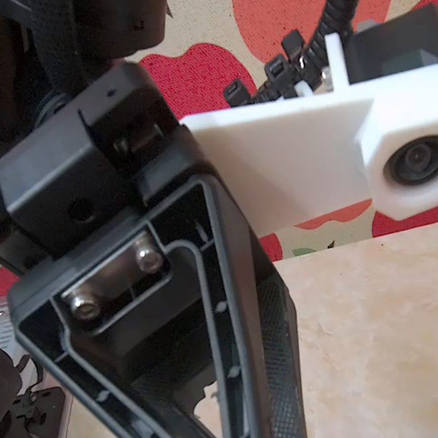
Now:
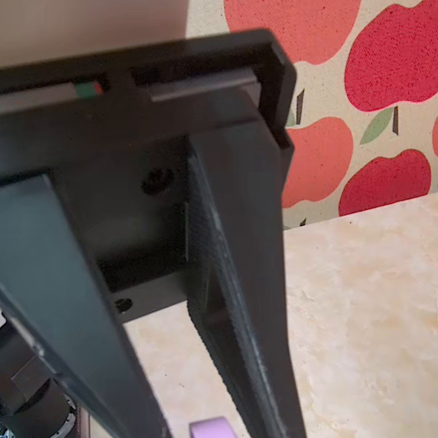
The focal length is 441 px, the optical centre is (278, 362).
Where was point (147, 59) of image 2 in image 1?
moved
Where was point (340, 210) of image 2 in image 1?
[373, 231]
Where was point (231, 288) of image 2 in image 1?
moved
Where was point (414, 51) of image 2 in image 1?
out of view
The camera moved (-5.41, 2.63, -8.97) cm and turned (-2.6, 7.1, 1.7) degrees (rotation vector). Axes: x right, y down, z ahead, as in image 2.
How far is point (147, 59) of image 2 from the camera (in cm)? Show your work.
Same point in image 1: it moved, so can't triangulate
Depth ≈ 9.8 cm
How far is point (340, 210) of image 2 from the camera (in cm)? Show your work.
Same point in image 1: (373, 231)
Lens distortion: small, but non-square pixels can throw off triangulation
Depth ≈ 81.4 cm
